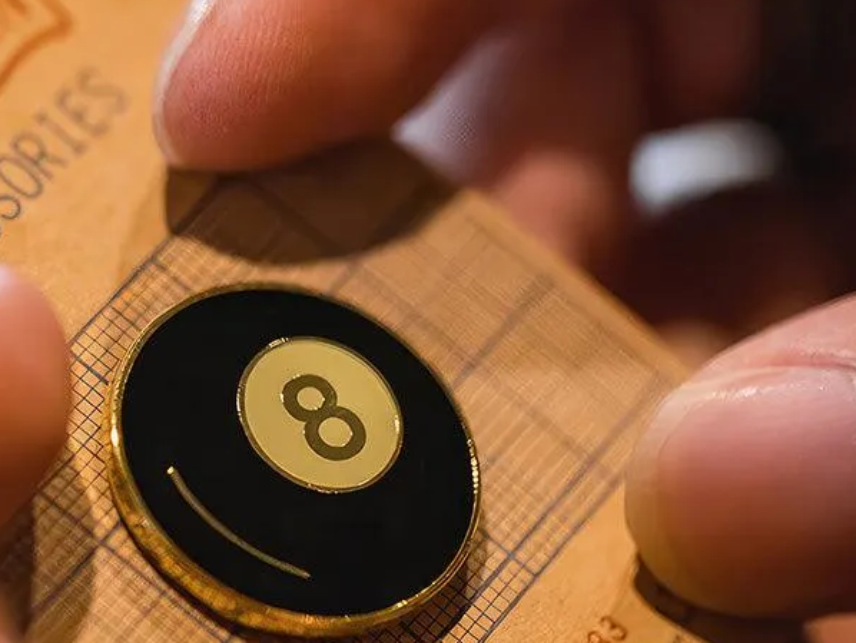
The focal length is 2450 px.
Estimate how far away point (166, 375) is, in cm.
15.5
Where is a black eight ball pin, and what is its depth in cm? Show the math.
Pixel: (291, 460)
Edges: (129, 354), (455, 574)
Size in pixels = √((455 − 129)² + (574 − 354)²) = 393 px
Physical size ≈ 2.5 cm
Distance from the camera = focal length × physical size / size in pixels = 2450 × 2.5 / 393 = 15.6 cm
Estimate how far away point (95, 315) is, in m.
0.159
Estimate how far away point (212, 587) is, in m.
0.150
